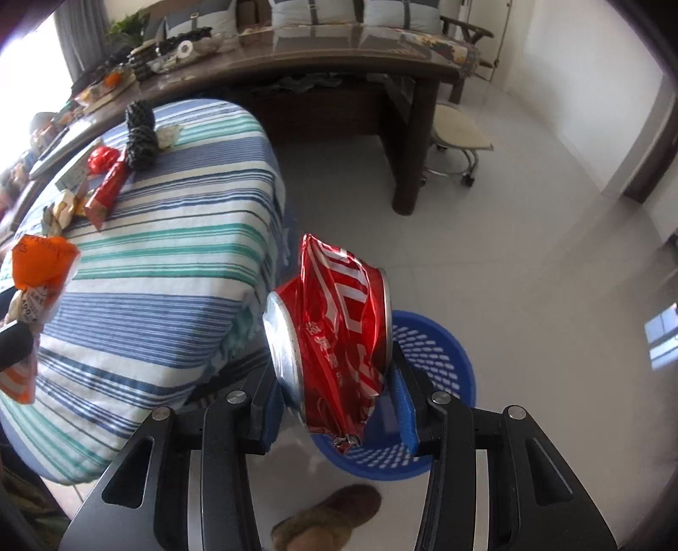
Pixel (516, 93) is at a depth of 60.0 in.
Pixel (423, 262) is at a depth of 28.2 in.
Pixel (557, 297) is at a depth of 26.1 in.
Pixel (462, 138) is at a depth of 26.8 in.
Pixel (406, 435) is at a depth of 2.9 in.
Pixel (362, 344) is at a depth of 3.9 in.
